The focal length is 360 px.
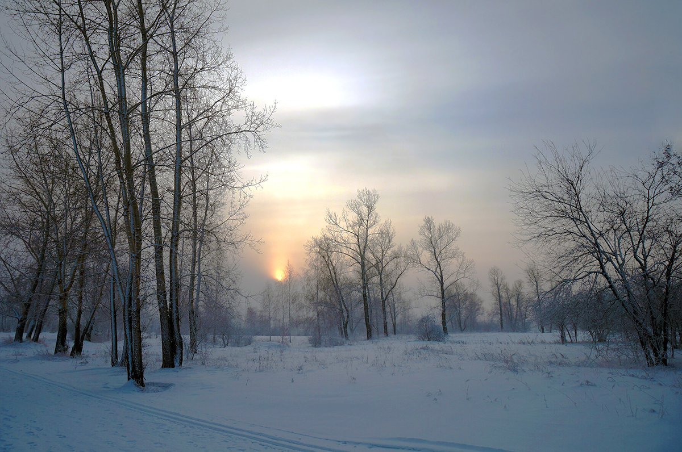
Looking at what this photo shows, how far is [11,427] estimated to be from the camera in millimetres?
5473

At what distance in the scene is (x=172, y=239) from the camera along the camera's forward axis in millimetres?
12391

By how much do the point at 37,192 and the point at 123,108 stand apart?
12201 millimetres

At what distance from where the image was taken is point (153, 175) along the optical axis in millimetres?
11172

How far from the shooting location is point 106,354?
18328 millimetres

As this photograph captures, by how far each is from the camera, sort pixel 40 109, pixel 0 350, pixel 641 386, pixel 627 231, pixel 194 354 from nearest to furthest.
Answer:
pixel 641 386 < pixel 40 109 < pixel 627 231 < pixel 194 354 < pixel 0 350

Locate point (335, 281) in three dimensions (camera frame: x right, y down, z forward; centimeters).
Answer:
(-60, 559, 3594)

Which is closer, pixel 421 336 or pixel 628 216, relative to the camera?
pixel 628 216

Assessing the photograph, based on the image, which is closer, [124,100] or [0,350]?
[124,100]

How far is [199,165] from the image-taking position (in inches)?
529

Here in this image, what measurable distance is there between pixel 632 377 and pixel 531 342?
15435 millimetres

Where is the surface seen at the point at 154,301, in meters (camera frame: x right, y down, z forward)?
(-6.02, 2.43, 11.48)

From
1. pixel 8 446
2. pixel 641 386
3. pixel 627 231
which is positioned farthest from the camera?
pixel 627 231

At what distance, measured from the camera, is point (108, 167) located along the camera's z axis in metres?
14.1

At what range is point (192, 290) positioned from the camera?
16.3 metres

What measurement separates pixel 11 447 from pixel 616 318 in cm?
1405

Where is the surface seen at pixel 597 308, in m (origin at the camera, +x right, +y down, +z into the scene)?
(7.83, 2.51, 10.90)

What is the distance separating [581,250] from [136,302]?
1310 centimetres

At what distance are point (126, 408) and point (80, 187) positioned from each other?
9323 millimetres

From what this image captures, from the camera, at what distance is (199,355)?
16.8 meters

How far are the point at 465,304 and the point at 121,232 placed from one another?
6415 centimetres

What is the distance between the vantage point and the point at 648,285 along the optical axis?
10555 mm

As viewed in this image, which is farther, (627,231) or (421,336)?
(421,336)
